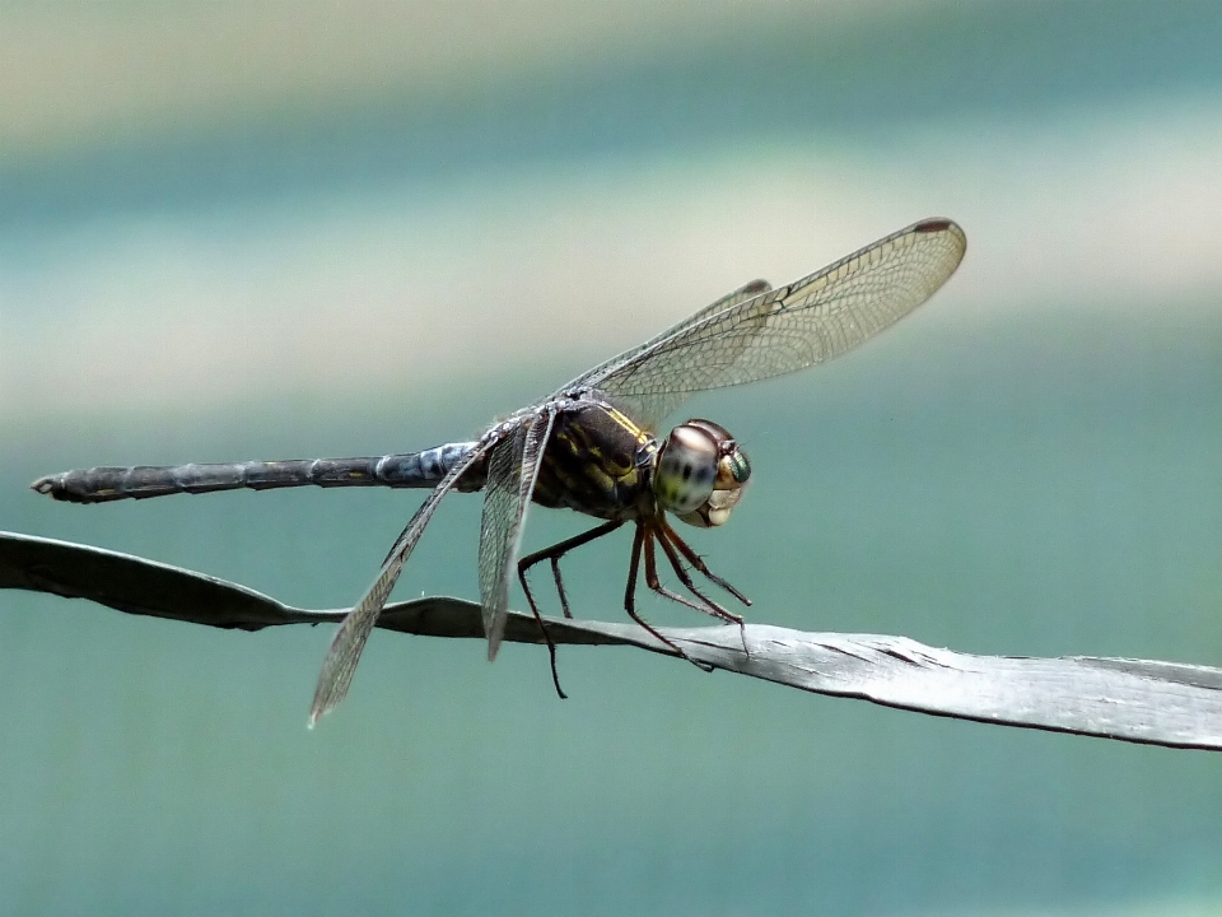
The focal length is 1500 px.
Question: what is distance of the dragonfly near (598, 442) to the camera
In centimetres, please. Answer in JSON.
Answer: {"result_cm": 8.9}

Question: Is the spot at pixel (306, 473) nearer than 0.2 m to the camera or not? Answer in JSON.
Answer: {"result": true}

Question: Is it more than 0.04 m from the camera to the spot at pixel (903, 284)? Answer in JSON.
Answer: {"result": true}

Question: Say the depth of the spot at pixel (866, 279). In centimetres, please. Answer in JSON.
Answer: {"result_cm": 9.4}

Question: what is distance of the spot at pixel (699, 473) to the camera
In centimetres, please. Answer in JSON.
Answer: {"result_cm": 8.5}

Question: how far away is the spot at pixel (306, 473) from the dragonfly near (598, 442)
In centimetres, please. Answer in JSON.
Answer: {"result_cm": 2.0}

